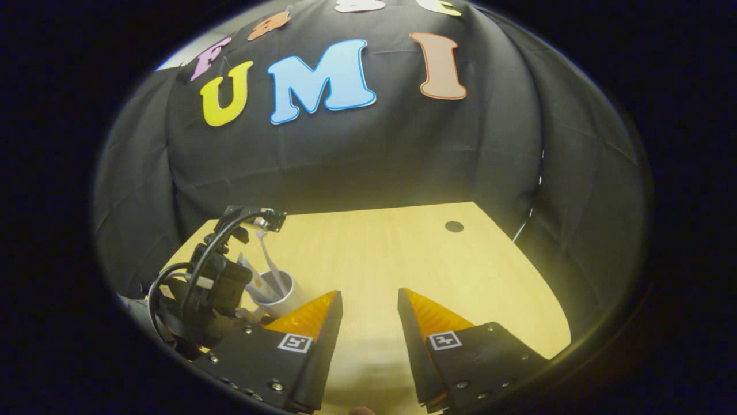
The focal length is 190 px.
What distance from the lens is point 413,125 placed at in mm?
473

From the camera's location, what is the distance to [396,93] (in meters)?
0.419

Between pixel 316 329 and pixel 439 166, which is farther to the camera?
pixel 439 166

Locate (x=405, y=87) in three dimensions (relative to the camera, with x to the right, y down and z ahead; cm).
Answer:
(9.9, -39.9, 40.5)

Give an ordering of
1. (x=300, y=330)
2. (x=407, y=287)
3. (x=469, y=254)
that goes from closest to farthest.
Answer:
(x=300, y=330) < (x=407, y=287) < (x=469, y=254)

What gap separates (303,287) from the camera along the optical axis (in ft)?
1.105

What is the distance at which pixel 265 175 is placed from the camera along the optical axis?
606mm

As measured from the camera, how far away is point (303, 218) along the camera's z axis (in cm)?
61.6

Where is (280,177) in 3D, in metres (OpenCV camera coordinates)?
(-0.324, -0.144, 0.609)

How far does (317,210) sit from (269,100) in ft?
1.664

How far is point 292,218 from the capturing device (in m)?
0.623

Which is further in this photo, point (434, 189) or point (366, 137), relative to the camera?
point (434, 189)

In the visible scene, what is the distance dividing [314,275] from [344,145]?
422 mm

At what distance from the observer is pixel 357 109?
1.509ft

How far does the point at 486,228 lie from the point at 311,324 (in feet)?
1.733

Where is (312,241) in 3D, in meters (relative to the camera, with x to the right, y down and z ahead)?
(-0.158, 0.090, 0.487)

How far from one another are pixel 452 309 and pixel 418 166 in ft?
1.490

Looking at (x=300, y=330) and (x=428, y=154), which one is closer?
(x=300, y=330)

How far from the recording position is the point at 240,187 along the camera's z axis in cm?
62.9

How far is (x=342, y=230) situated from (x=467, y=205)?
43.6 centimetres

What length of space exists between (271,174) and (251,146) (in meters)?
0.157

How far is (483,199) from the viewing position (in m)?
0.562

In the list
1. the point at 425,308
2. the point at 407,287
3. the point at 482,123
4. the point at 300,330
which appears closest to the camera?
the point at 300,330
